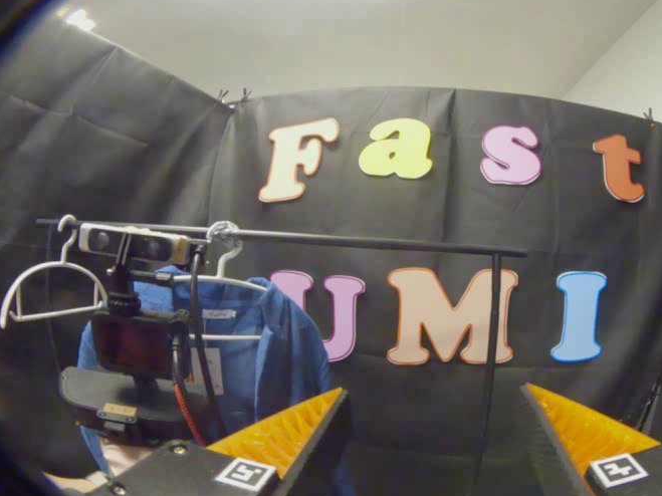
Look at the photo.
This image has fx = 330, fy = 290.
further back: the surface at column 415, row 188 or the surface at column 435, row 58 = The surface at column 435, row 58
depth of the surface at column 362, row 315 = 90.3 cm
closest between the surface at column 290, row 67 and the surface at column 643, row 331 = The surface at column 643, row 331
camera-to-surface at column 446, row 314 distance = 81.4 cm
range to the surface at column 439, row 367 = 80.0 cm
